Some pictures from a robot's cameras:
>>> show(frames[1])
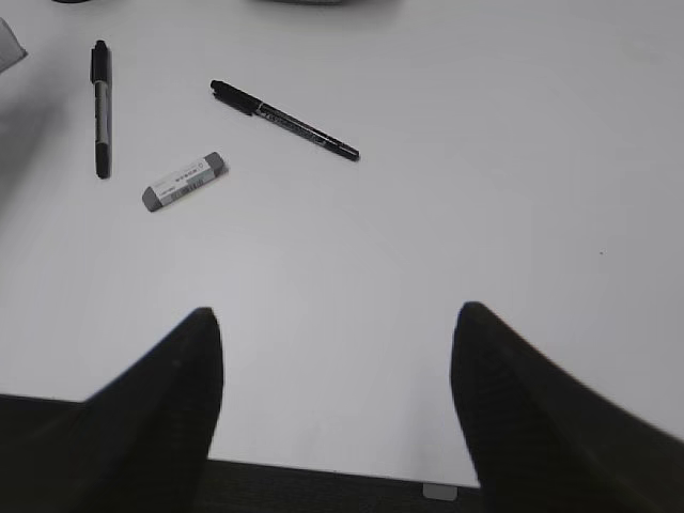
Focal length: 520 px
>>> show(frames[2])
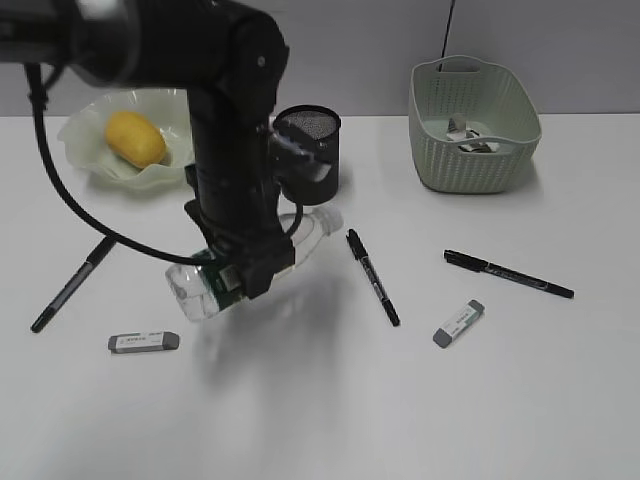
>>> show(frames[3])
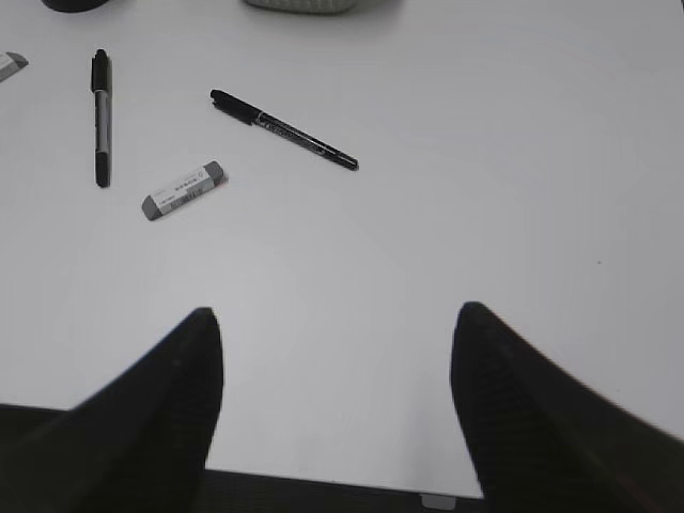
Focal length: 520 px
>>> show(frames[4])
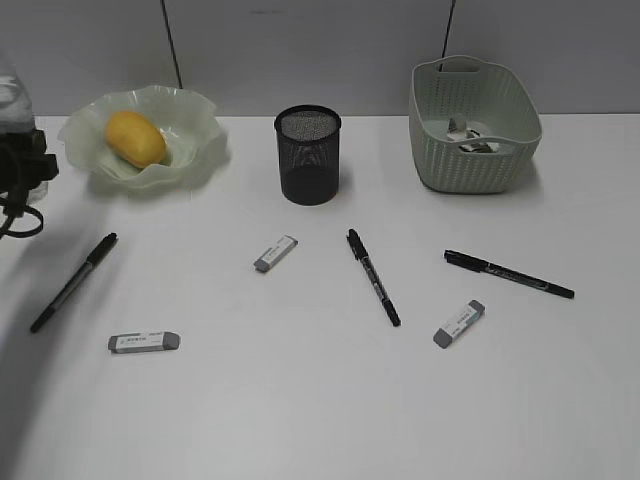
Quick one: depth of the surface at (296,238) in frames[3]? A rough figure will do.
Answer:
Approximately 38cm
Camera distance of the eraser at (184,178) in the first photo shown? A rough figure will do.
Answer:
Approximately 39cm
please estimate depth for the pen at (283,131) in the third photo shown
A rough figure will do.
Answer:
Approximately 42cm
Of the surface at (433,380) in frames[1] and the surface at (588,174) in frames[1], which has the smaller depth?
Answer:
The surface at (433,380) in frames[1]
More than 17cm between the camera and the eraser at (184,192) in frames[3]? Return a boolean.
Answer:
True
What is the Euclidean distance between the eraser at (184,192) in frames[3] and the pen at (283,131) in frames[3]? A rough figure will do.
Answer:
Approximately 9cm
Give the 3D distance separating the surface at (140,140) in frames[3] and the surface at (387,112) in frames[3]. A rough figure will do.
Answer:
Approximately 20cm
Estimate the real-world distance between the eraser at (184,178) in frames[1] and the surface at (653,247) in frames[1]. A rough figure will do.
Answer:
Approximately 34cm
